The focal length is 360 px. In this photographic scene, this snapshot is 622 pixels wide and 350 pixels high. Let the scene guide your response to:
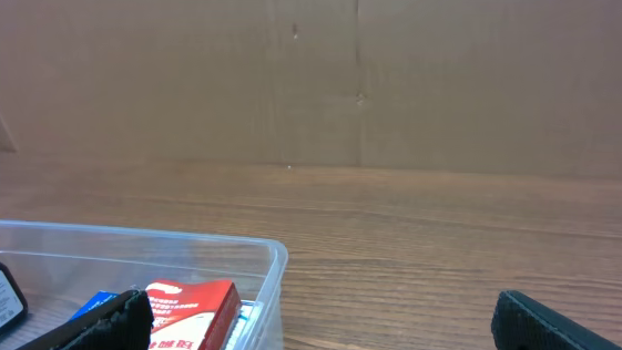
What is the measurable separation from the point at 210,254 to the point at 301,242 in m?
0.16

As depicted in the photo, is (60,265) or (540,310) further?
(60,265)

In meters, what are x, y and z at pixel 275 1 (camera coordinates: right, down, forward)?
(-0.055, -0.272, 0.566)

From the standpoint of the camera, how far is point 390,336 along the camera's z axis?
0.31 metres

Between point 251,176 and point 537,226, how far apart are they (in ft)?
1.46

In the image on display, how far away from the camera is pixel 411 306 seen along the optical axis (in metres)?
0.34

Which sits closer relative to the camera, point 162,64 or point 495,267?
point 495,267

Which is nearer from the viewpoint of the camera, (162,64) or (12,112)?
(162,64)

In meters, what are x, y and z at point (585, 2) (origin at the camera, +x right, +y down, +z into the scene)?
(0.361, -0.226, 0.464)

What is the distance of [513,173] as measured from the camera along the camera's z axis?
0.58 metres

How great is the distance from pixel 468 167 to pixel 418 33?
0.23 meters

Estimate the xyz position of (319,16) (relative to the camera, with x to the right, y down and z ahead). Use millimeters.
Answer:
(14, -246, 558)

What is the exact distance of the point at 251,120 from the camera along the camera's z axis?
2.194 ft

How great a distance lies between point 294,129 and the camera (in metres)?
0.65

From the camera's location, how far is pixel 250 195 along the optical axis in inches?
22.82

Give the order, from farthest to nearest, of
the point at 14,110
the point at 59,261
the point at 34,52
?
the point at 14,110 → the point at 34,52 → the point at 59,261

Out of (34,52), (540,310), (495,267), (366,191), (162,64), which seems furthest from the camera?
(34,52)

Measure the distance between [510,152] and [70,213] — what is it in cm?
70.5

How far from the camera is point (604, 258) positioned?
0.38 meters

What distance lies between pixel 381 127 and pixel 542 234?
287 mm

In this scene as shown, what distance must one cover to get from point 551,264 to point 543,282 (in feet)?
0.12

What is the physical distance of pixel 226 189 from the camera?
1.977 feet

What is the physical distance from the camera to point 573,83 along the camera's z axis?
50.7cm
